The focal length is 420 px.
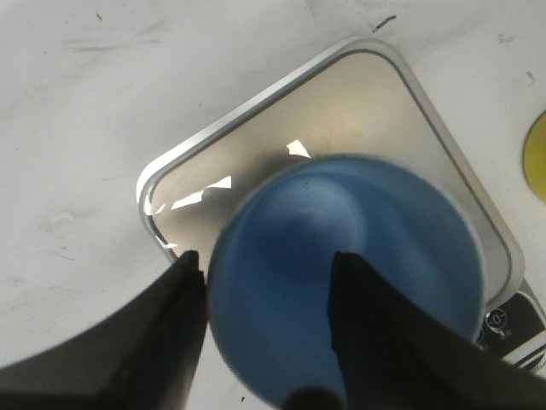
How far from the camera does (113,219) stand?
0.227 m

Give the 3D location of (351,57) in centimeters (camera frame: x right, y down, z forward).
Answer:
(3.5, -5.8, 19.0)

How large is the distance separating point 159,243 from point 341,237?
3.27 inches

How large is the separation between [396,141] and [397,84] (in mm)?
26

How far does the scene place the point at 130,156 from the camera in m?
0.224

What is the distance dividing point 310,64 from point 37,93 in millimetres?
143

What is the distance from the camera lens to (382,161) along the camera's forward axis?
0.564ft

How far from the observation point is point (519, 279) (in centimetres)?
20.4

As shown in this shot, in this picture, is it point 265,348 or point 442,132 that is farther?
point 442,132

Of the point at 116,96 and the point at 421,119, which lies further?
the point at 116,96

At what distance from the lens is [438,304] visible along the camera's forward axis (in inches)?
5.37

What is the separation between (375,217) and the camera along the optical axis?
0.575ft

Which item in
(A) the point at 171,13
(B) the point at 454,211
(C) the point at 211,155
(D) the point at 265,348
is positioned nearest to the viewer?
(D) the point at 265,348

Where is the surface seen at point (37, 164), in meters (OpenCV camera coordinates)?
(-0.125, -0.011, 0.223)

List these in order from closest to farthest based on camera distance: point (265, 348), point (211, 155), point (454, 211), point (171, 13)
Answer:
point (265, 348) < point (454, 211) < point (211, 155) < point (171, 13)

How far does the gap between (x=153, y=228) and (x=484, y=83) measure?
0.190 m

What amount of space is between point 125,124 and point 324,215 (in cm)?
11.8

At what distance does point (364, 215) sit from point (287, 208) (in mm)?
33

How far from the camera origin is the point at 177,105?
0.223 m

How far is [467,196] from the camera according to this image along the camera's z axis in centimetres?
19.8

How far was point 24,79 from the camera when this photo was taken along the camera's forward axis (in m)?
0.220

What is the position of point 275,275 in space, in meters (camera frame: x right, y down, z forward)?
(0.001, 0.036, 0.169)
